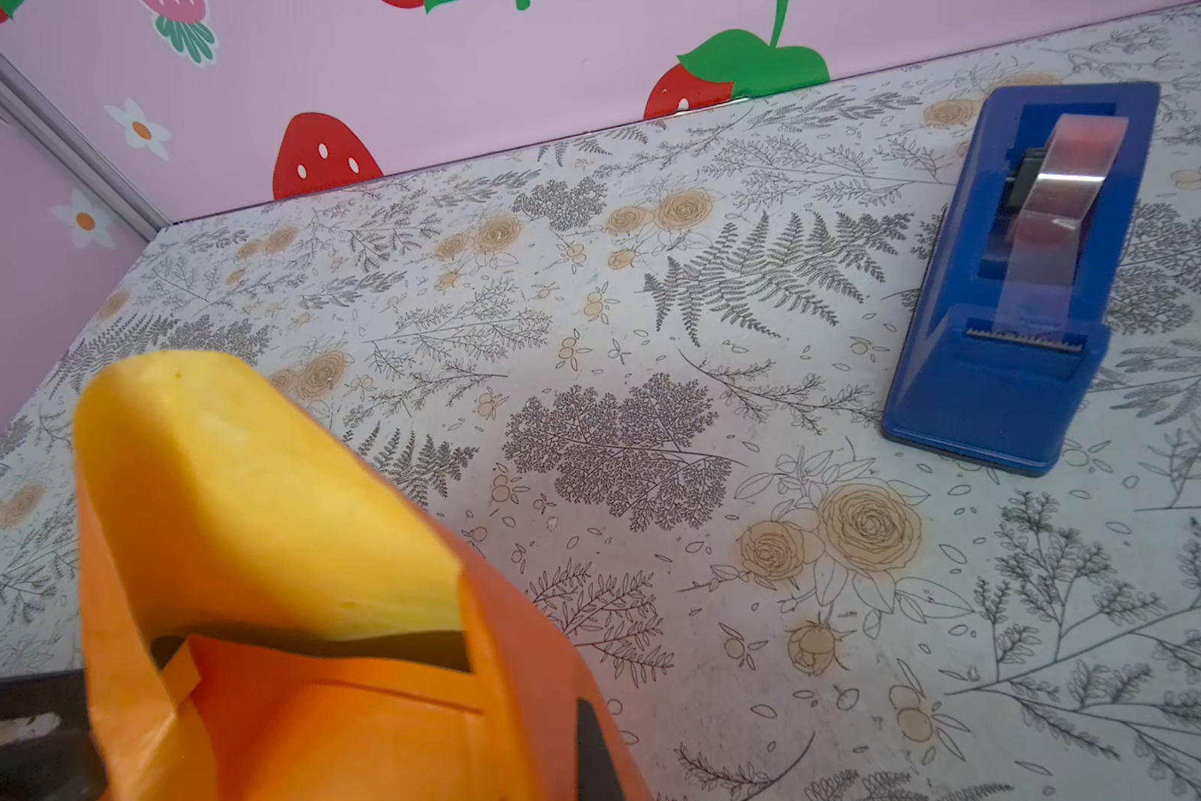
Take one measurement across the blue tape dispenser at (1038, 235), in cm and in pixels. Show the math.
Physical size ~ 15.9 cm
Edge pixels: (971, 459), (1084, 85)
Size in the image = sqrt((1084 - 971)**2 + (459 - 85)**2) = 391 px
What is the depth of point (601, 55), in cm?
43.2
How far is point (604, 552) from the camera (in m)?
0.252
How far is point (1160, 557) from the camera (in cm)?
18.7
